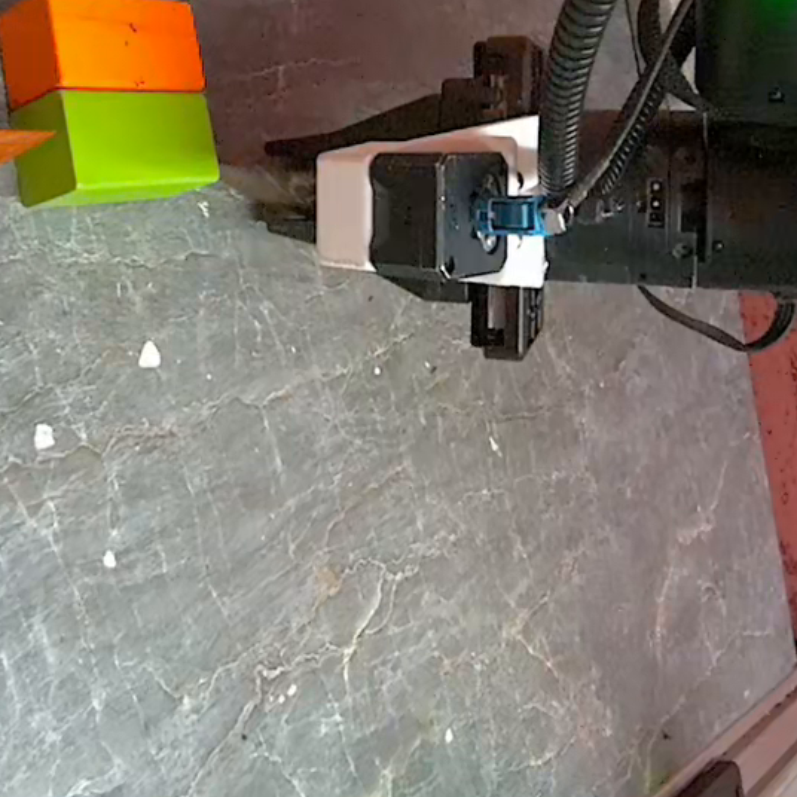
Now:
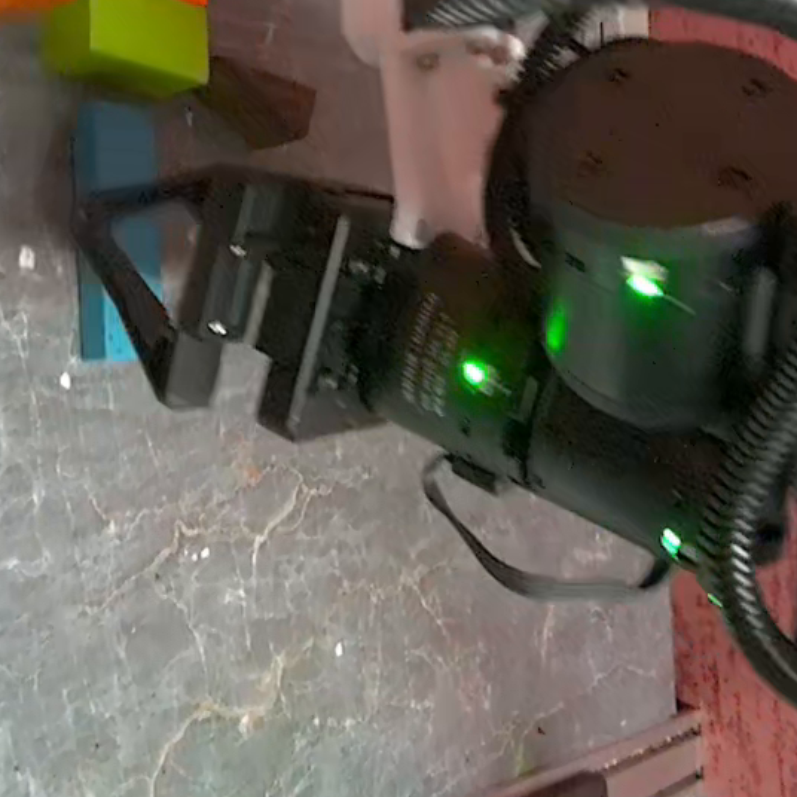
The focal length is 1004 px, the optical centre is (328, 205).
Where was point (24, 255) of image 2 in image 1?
[40, 434]
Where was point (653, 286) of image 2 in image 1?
moved
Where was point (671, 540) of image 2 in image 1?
moved
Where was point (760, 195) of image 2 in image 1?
moved
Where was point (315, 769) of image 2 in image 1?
out of view
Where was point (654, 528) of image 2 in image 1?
moved
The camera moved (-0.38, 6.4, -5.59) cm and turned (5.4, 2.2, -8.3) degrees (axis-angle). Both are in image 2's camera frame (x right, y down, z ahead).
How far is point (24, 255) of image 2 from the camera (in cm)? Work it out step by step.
Same point in image 1: (40, 434)
Lens distortion: small, but non-square pixels can throw off triangulation
Depth ≈ 35.4 cm
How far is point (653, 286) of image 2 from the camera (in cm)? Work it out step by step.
Same point in image 1: it moved, so can't triangulate
Depth ≈ 19.0 cm
